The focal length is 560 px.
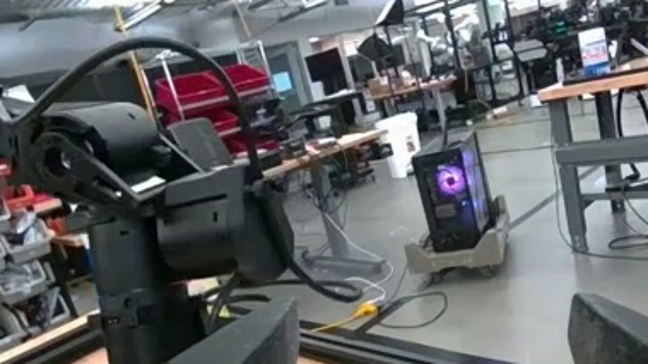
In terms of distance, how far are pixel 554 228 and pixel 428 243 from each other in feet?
2.48

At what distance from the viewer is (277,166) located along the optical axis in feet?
8.82

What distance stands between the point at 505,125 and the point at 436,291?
9.598ft

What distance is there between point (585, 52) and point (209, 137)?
2.33 m

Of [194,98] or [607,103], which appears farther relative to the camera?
[194,98]

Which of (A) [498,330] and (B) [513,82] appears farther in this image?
(B) [513,82]

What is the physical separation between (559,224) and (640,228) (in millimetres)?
425

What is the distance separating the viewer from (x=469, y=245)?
2.53 metres

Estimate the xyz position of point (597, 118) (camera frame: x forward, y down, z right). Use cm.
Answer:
(240.0, -28.4, 122.1)

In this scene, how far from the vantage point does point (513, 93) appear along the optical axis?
4803mm

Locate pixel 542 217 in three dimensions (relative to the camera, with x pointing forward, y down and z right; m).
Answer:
(3.068, 0.203, 1.250)

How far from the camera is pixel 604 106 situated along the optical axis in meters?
2.36

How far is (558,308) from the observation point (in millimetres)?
2051

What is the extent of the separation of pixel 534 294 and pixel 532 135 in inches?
118.12

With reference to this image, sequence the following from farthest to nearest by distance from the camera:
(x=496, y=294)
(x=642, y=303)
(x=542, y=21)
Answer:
(x=542, y=21), (x=496, y=294), (x=642, y=303)

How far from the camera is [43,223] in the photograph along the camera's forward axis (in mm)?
2169

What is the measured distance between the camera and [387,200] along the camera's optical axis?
4261mm

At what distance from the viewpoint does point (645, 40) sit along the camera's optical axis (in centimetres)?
212.4

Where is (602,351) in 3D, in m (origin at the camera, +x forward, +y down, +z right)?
(0.087, 0.028, 0.047)

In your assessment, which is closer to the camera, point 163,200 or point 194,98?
point 163,200

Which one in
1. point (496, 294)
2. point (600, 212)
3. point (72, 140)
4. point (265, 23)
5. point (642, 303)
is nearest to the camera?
point (72, 140)

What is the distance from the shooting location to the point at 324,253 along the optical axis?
3297 mm

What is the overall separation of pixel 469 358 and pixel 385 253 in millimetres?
2744
